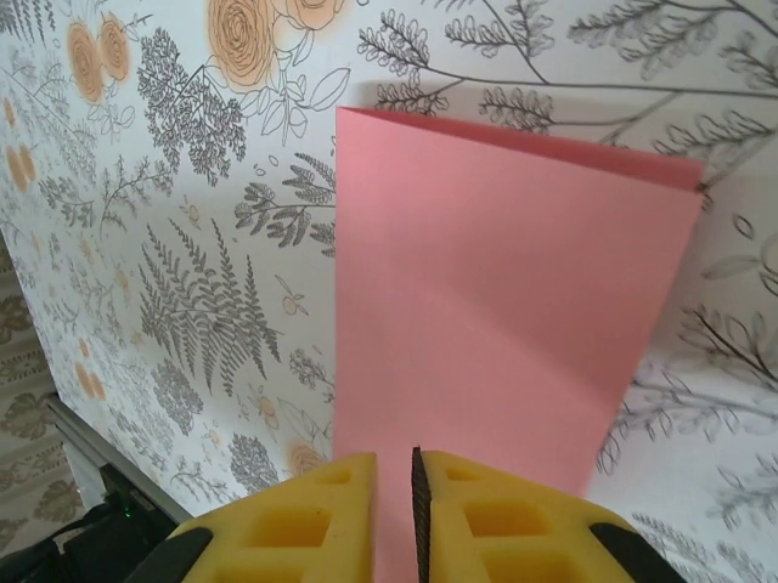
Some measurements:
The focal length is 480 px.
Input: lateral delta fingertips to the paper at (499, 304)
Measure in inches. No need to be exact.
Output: right: 1 in
